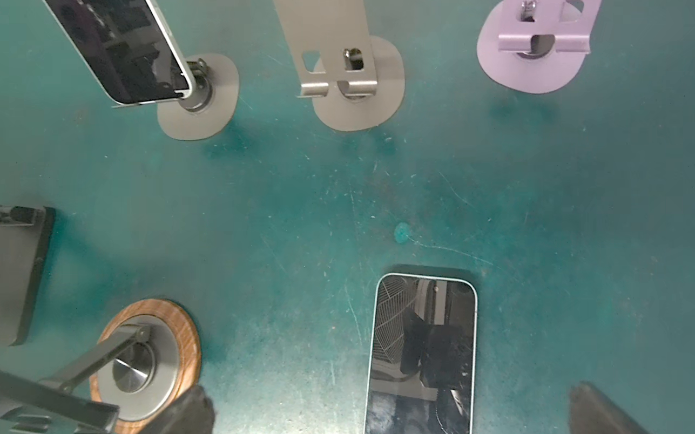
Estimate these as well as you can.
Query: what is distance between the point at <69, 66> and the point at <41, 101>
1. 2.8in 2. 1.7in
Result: 2. 1.7in
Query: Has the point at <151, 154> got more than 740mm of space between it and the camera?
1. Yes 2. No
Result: 2. No
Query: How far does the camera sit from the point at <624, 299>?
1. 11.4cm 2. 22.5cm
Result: 2. 22.5cm
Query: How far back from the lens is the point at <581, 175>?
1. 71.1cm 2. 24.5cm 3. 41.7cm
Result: 2. 24.5cm
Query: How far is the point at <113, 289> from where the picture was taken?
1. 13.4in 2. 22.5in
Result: 1. 13.4in
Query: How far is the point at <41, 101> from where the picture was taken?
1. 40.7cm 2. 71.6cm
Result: 1. 40.7cm
